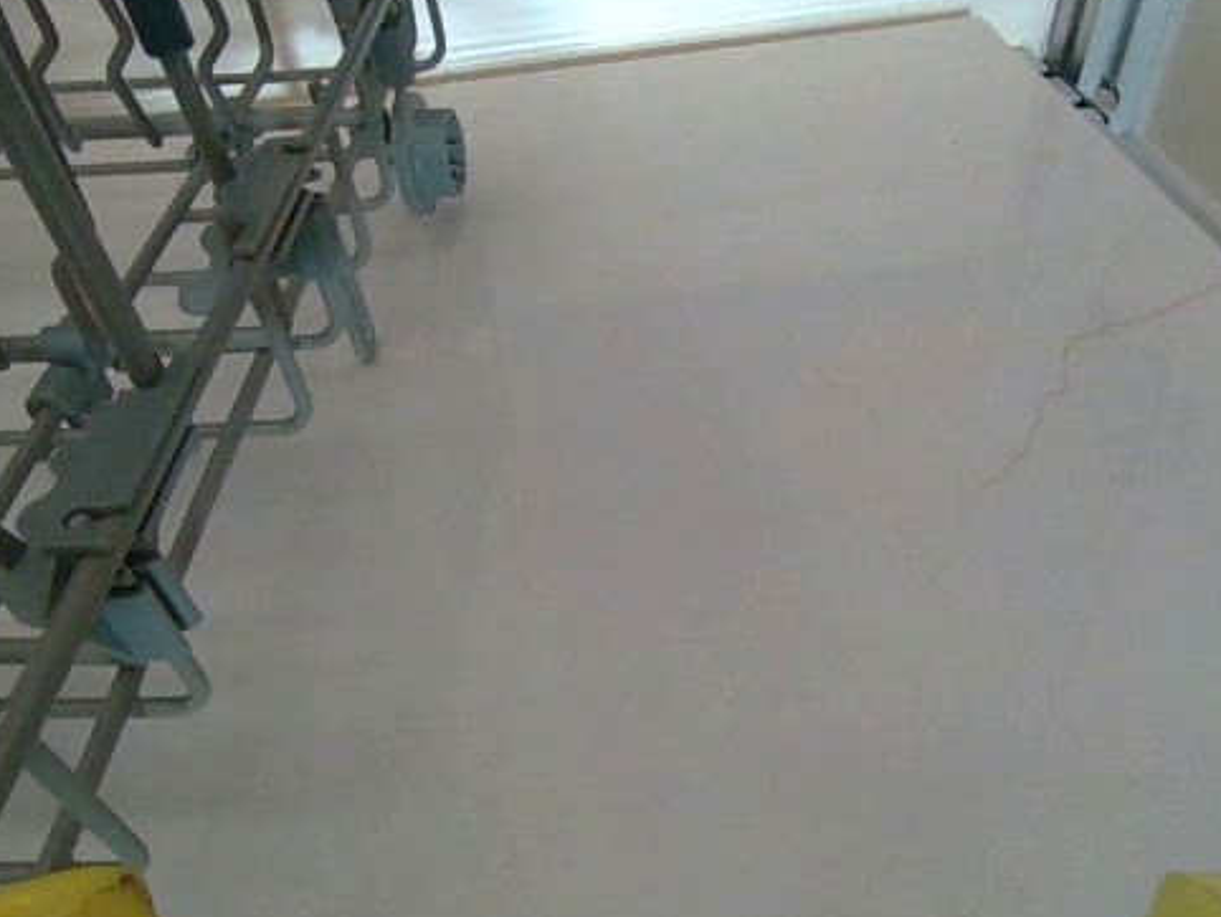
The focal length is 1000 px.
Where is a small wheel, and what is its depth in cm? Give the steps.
Location: (431, 165)
Edge pixels: (430, 110), (430, 211)
Span in the image = 211 - 110 = 101 px
Physical span ≈ 2.8 cm
Depth = focal length * physical span / span in the image = 1000 * 2.8 / 101 = 27.7 cm
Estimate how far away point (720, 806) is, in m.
0.186
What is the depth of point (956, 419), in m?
0.253
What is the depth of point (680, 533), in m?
0.232
